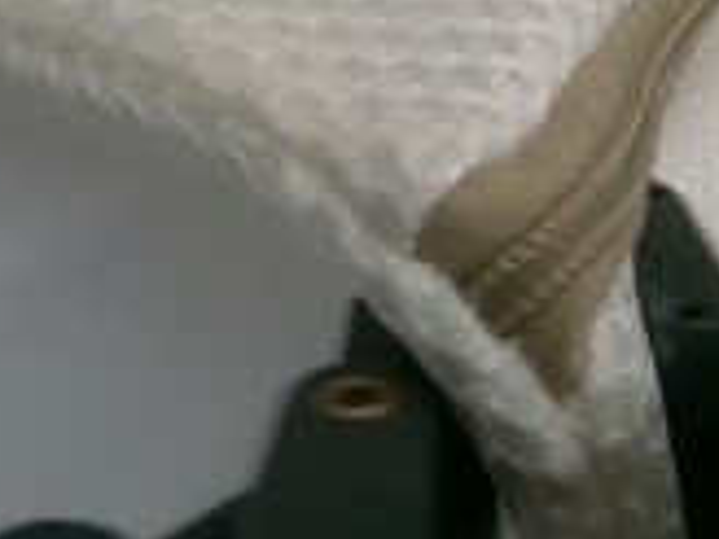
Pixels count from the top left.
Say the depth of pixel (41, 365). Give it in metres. The camera is 0.113 metres from pixel (41, 365).
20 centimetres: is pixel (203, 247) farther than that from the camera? no
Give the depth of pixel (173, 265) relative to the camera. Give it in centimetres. Close to 12.4 centimetres.
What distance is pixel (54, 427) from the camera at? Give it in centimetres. Maybe 11.1 centimetres.
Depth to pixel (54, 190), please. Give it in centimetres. Roughly 12.3 centimetres.
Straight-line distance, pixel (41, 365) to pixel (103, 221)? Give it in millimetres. The distance is about 20 millimetres.
